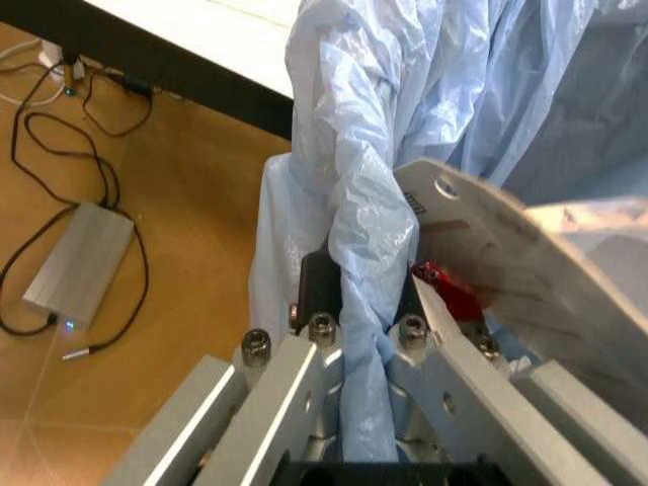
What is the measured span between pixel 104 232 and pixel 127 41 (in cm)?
81.7

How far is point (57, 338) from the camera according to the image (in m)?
0.776

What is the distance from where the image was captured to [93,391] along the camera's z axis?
76.1 centimetres

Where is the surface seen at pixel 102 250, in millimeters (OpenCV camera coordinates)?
(-594, 6, 879)

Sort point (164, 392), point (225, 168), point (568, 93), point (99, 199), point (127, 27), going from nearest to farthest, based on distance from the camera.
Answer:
point (568, 93), point (127, 27), point (164, 392), point (99, 199), point (225, 168)

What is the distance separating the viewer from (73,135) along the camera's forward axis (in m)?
1.022

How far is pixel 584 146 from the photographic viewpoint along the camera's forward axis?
0.596ft

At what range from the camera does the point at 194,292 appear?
974 mm

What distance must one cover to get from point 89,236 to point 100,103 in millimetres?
447

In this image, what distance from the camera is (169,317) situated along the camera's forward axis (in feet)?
2.981

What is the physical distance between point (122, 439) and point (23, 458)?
170mm

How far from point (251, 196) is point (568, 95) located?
112.6 centimetres

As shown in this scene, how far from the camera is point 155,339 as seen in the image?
34.14 inches

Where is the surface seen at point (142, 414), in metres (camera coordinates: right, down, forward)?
(-0.433, 0.301, 0.782)

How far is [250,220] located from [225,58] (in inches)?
37.35

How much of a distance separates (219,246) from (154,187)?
258mm

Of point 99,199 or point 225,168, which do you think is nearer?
point 99,199

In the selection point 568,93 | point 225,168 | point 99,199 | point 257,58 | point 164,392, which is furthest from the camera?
point 225,168

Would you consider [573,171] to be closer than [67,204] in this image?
Yes

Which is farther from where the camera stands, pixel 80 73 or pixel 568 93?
pixel 80 73

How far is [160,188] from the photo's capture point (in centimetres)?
107.9

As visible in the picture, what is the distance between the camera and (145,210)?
1021mm

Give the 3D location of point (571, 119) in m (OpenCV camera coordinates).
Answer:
(0.139, -0.053, 0.182)
